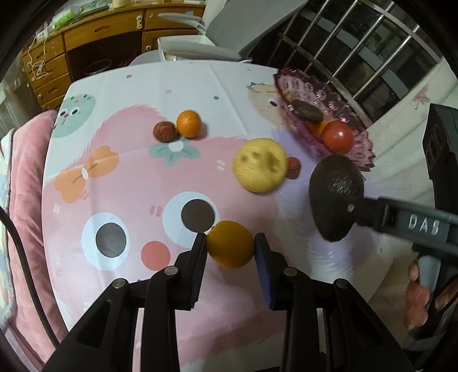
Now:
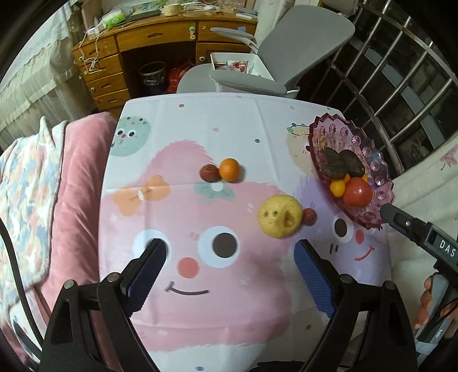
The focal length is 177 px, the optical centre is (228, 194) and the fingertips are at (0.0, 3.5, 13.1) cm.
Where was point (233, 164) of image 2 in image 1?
[192, 115]
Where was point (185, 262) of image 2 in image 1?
[149, 249]
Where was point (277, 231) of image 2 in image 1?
[263, 178]
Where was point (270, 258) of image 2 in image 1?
[258, 222]
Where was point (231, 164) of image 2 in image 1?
[190, 115]
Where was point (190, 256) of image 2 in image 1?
[155, 239]
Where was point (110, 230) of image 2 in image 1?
[53, 226]
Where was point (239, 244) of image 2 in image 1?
[215, 210]
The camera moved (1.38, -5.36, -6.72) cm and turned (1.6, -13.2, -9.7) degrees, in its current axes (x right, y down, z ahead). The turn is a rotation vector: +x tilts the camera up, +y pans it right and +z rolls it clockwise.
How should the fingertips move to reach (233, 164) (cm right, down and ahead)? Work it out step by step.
In image 1: (192, 115)
Lens distortion: too large to triangulate
Depth by eye ≈ 29.3 cm
Right of the camera = (x - centre x) × depth / focal length = (233 - 228) × 29.3 / 177 = 0.8 cm
Down from the camera = (y - centre y) × depth / focal length = (164 - 194) × 29.3 / 177 = -5.0 cm
From the fingertips = (right, down, depth) - fingertips = (0.8, -5.0, 29.3) - (0.0, 3.5, 13.1) = (0.8, -8.5, 16.2) cm
If I closed now, would that point be between the fingertips? no
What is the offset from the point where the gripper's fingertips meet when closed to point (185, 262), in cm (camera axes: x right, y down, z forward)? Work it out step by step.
In image 1: (149, 249)
Lens distortion: too large to triangulate
Depth by eye ≈ 26.1 cm
Right of the camera ≈ -6.9 cm
Down from the camera ≈ 10.9 cm
From the fingertips = (right, down, depth) - fingertips = (-6.9, 10.9, 26.1) - (0.0, 3.5, 13.1) = (-6.9, 7.4, 13.0) cm
If I closed now, would that point be between the fingertips? no
